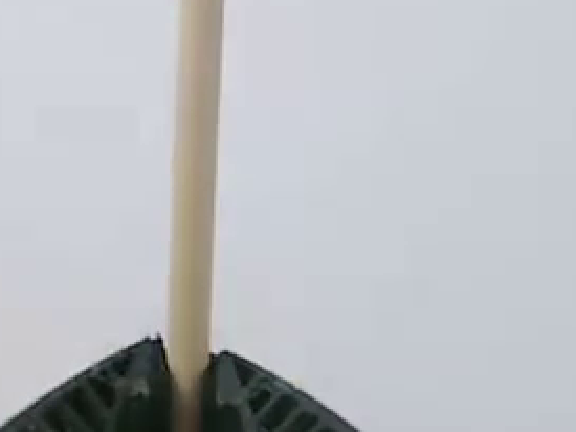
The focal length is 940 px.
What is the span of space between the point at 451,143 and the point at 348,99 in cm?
5.8

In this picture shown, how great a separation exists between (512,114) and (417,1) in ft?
0.249

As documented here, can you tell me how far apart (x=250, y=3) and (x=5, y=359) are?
24.6 centimetres

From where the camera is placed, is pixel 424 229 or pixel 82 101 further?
pixel 82 101

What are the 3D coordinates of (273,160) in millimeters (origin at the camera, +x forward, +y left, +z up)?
(487, 8, 29)

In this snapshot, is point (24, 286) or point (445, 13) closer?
point (445, 13)

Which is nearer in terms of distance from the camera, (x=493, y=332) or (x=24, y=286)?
(x=493, y=332)

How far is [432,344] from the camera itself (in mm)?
446

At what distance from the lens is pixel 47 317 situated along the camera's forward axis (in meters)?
0.535

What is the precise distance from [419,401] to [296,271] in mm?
87

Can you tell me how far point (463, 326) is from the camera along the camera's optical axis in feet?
1.446

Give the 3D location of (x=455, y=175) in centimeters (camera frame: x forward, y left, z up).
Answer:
(44.7, -7.9, 1.9)

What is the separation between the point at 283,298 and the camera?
18.80 inches

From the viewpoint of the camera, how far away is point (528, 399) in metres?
0.428

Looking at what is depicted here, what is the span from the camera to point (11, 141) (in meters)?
0.559

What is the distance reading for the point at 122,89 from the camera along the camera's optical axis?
53.3cm

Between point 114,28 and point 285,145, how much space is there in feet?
0.445

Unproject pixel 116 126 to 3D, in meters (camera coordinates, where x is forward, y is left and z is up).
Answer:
(0.532, 0.098, 0.051)

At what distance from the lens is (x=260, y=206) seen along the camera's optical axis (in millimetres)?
487

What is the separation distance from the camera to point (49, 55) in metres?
0.558

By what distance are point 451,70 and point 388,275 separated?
0.104 metres
